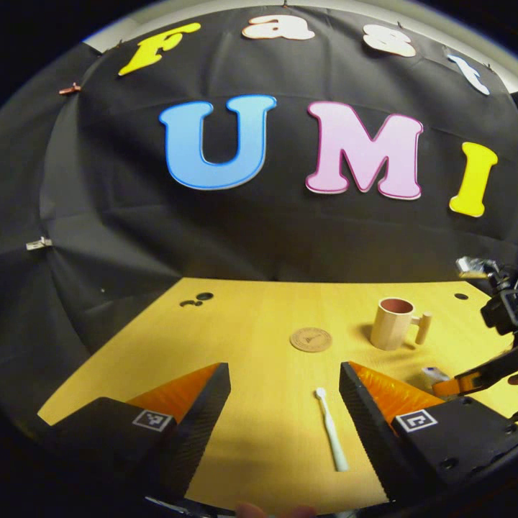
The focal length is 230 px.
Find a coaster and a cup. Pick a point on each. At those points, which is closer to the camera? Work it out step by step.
Coaster: pixel (311, 339), depth ≈ 47.5 cm
Cup: pixel (393, 323), depth ≈ 39.0 cm
Comparison: 39.0 < 47.5
Closer: cup
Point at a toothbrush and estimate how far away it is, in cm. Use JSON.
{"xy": [330, 431], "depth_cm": 23.2}
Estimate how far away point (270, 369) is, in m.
0.379
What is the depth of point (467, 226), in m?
0.627
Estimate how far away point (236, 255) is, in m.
0.728
